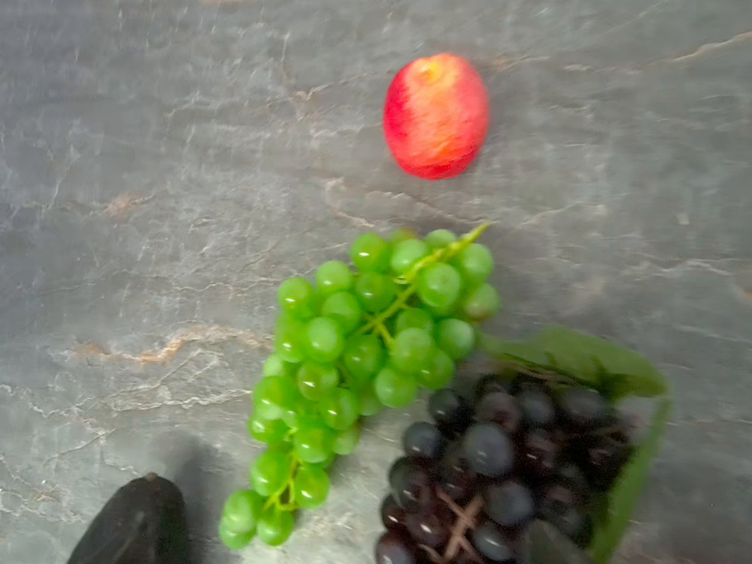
Query: Is the red apple nearer the camera than the leaf at 609,519, or is it the reverse?
Result: The leaf sits closer.
Query: Find the true width of the red apple. In cm, please.
Result: Close to 5.3 cm.
